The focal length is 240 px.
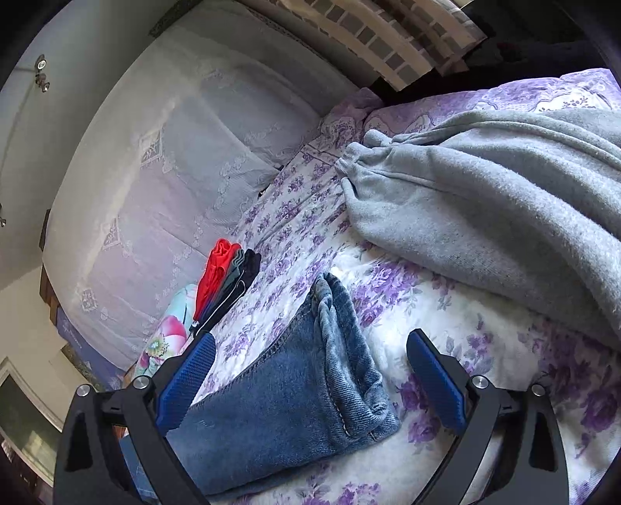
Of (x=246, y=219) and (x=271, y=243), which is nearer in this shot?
(x=271, y=243)

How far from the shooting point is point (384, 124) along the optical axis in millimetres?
526

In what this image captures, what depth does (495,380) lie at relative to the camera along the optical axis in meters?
0.064

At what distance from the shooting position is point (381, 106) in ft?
1.842

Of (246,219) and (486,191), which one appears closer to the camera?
(486,191)

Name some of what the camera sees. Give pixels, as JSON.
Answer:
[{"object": "white lace-covered headboard", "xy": [155, 202]}]

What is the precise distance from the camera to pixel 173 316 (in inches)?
29.27

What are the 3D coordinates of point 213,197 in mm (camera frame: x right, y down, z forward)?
(-356, -245, 790)

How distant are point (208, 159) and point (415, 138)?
73.3cm

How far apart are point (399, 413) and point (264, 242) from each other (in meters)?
0.659

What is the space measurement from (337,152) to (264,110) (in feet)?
1.012

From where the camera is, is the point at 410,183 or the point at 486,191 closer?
the point at 486,191

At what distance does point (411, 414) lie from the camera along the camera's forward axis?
0.279ft

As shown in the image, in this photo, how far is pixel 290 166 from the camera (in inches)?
29.05

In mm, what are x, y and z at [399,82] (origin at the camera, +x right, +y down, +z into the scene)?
(196, -405, 392)

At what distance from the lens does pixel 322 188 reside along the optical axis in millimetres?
635

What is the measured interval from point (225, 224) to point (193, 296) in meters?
0.320

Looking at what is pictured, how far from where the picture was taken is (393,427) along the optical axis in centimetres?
8.2
